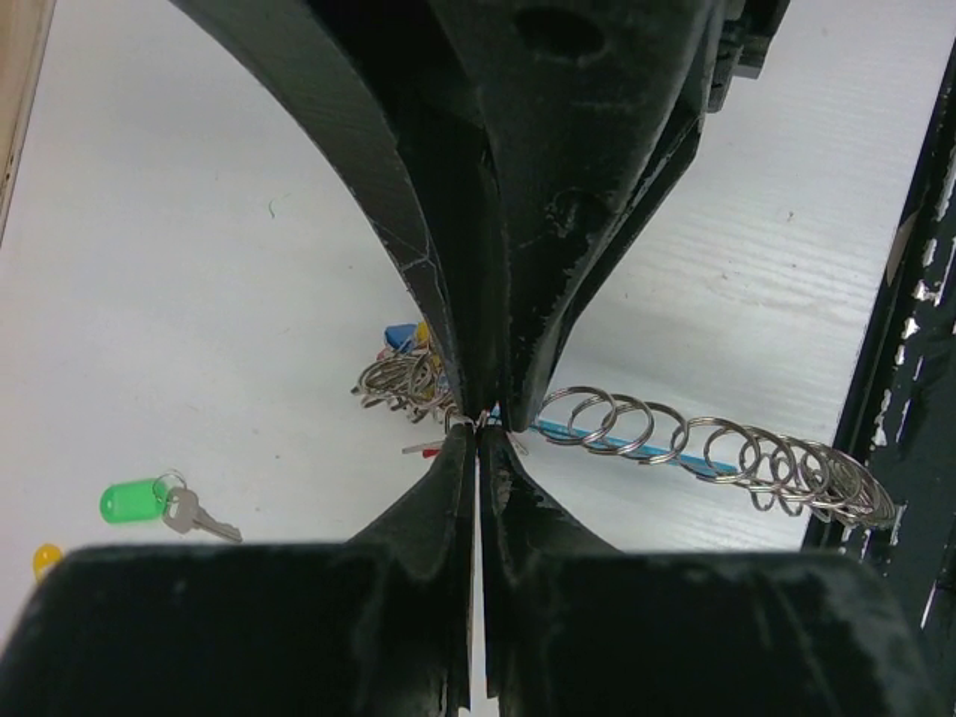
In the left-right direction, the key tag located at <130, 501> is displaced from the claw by 20.4 cm to the left.
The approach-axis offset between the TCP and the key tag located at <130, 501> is 7.1 cm.
